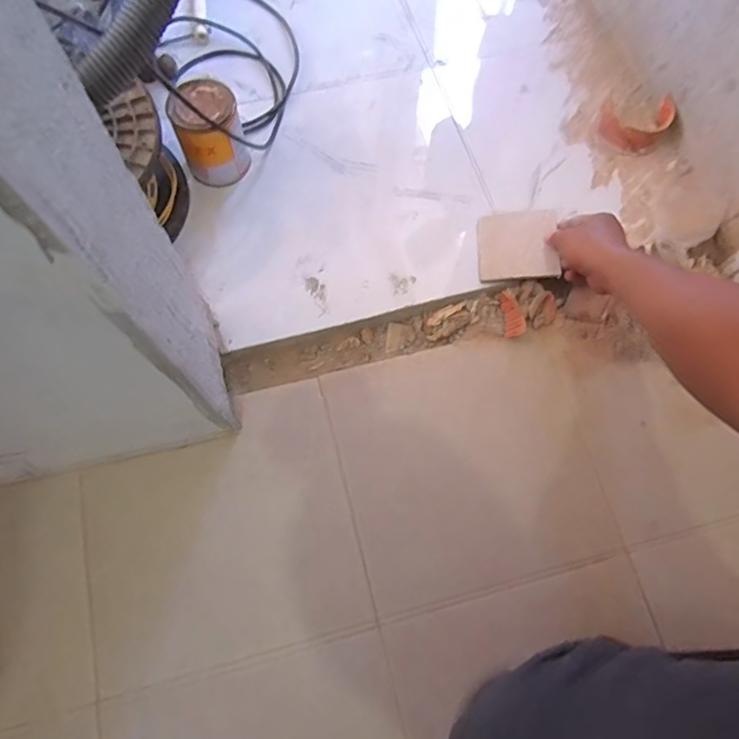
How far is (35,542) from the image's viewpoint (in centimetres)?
57.7

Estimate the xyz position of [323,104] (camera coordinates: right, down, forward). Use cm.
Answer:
(-6.9, -40.3, 77.0)

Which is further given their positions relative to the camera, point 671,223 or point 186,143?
point 671,223

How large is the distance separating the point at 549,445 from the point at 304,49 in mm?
709

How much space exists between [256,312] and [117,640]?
40.5 centimetres

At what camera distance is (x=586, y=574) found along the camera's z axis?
0.59m

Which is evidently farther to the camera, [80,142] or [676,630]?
[676,630]

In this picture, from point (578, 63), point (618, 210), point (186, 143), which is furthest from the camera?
point (578, 63)

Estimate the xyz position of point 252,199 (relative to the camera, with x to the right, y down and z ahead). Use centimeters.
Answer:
(-16.2, -23.6, 70.6)

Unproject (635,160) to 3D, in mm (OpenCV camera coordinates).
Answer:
(397, -312, 756)

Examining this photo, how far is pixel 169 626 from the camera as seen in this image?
566 millimetres

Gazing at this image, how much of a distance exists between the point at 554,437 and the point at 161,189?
1.978ft

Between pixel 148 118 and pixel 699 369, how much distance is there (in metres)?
0.63

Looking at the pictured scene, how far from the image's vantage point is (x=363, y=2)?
2.797 feet

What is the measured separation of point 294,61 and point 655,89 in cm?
56.1

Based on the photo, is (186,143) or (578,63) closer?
(186,143)

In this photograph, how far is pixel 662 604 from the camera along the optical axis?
578 millimetres

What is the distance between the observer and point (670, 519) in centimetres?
60.9

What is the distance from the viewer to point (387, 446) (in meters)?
0.63

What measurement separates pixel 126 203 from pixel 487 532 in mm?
507

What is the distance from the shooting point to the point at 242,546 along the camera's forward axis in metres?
0.58

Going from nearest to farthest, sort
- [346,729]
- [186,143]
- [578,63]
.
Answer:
1. [346,729]
2. [186,143]
3. [578,63]

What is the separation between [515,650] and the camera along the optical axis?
56.9cm
